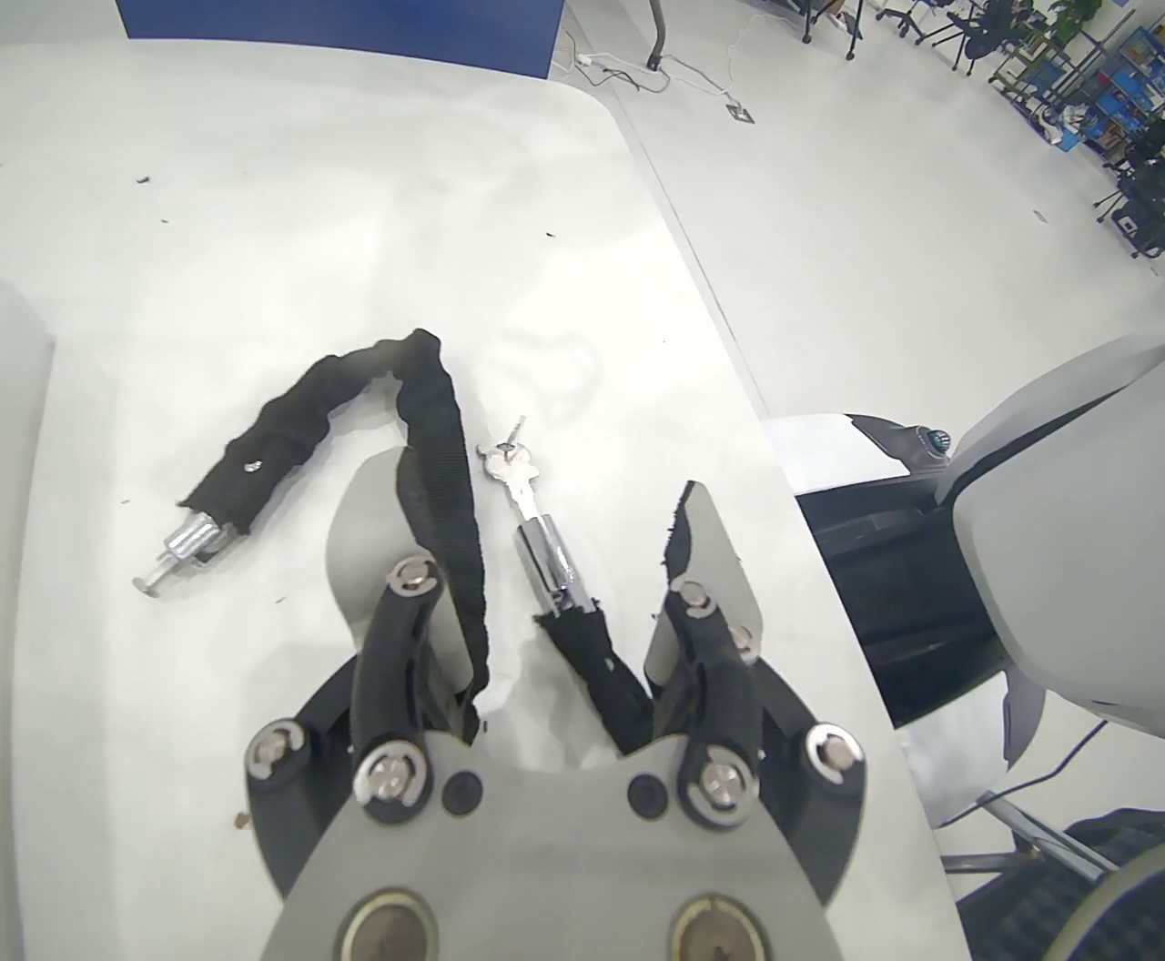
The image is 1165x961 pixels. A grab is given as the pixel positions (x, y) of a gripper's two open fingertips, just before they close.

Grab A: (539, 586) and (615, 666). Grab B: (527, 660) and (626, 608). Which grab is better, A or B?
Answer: B

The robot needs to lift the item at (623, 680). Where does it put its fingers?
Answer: [[532, 655], [618, 599]]

